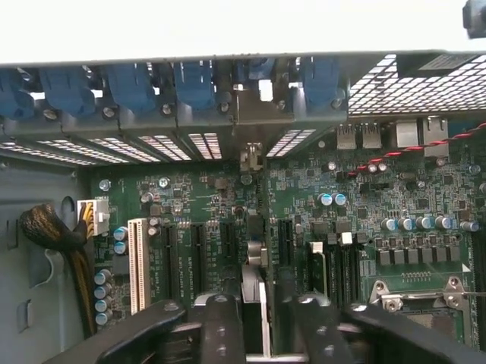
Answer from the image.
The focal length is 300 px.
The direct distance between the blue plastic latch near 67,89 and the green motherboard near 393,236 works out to 9 inches.
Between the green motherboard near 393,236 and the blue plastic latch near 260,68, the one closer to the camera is the blue plastic latch.
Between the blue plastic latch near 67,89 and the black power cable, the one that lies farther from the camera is the black power cable.
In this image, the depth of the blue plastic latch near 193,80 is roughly 4 inches.
